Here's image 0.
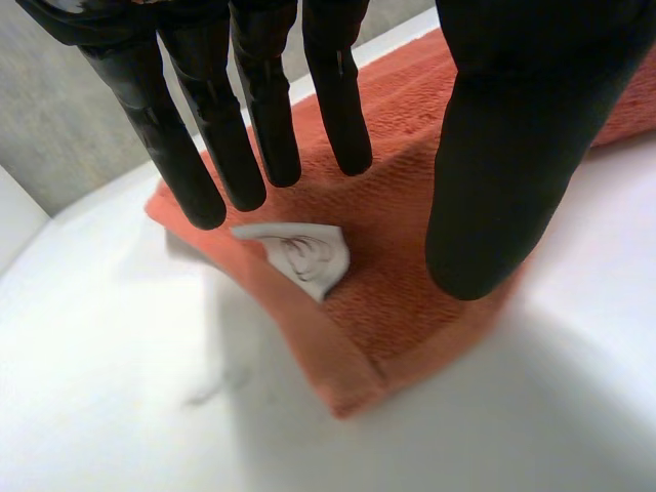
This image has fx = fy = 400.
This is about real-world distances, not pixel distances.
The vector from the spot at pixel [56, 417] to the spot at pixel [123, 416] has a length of 51 mm.
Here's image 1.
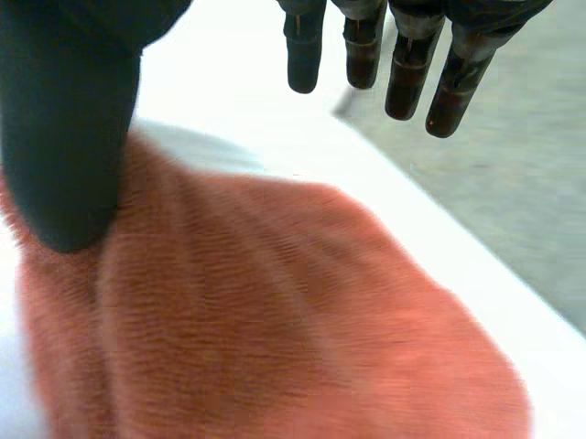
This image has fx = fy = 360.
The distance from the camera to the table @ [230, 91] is 582 mm.
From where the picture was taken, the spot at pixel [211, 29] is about 613 mm away.
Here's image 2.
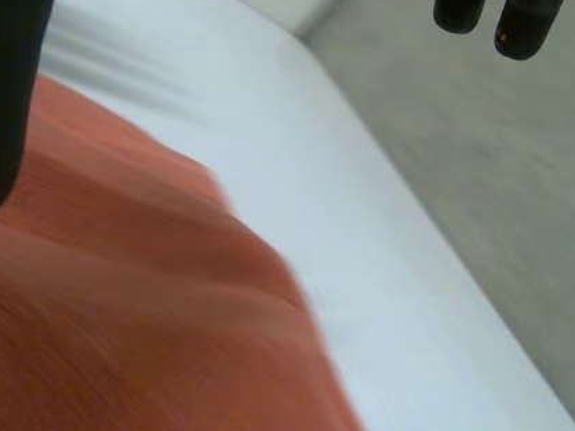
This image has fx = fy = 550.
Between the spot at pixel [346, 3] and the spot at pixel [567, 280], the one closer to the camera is the spot at pixel [567, 280].
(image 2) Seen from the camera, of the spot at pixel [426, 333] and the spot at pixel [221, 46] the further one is the spot at pixel [221, 46].
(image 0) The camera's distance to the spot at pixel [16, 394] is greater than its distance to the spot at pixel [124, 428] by 64 mm.
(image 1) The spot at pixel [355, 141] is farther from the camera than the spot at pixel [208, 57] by 102 mm.
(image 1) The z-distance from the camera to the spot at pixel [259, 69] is 697 mm.
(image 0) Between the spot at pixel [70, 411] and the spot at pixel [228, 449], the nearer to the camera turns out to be the spot at pixel [228, 449].
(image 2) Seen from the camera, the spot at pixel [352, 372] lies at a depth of 319 mm.
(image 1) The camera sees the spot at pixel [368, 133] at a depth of 806 mm.
